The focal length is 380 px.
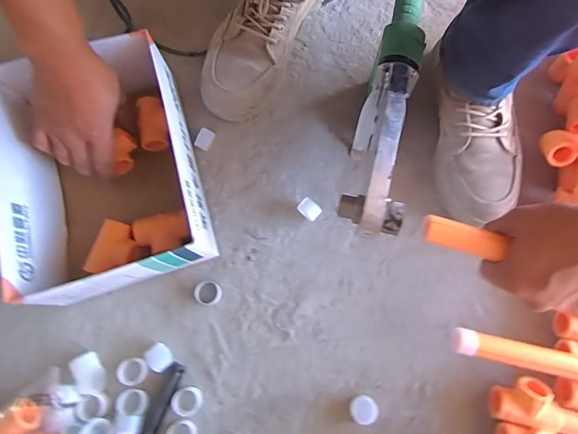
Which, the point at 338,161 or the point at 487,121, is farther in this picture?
the point at 338,161

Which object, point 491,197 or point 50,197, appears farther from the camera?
point 50,197

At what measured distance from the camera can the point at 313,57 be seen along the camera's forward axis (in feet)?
1.884

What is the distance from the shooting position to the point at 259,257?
50.2 centimetres

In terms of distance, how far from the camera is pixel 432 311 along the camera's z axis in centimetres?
47.9

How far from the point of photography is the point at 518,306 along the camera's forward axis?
0.480 m

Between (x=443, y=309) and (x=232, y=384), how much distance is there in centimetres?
27.3

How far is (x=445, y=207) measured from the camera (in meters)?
0.503

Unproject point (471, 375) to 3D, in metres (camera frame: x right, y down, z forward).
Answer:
(0.221, 0.190, 0.458)

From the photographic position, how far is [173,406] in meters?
0.448

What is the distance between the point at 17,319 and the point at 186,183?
282 millimetres

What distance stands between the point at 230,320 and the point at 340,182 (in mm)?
227

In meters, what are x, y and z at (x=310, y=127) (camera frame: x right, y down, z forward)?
(0.031, -0.129, 0.544)

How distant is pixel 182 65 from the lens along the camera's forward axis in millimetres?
578

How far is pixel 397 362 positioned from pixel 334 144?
295 millimetres

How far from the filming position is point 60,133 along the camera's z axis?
0.444 meters

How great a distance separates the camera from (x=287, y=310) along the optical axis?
0.483 meters

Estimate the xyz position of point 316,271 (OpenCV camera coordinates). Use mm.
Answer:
(36, 69, 496)

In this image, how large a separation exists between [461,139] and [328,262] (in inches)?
8.97

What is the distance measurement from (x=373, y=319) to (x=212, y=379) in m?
0.204
